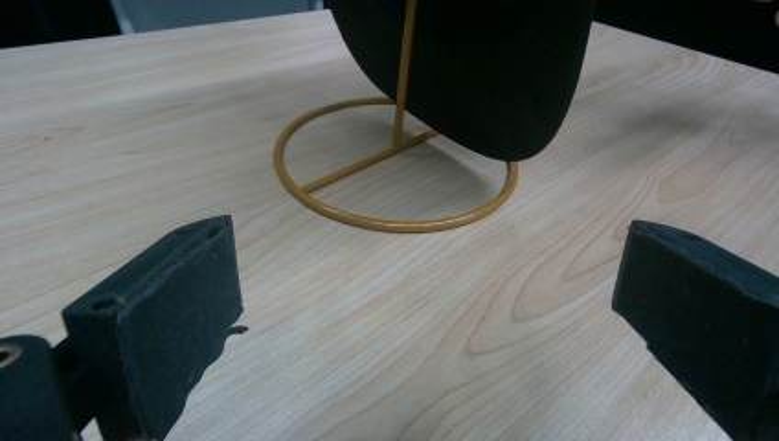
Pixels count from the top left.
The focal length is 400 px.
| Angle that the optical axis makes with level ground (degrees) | 41 deg |
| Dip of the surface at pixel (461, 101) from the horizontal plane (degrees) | 76 deg |
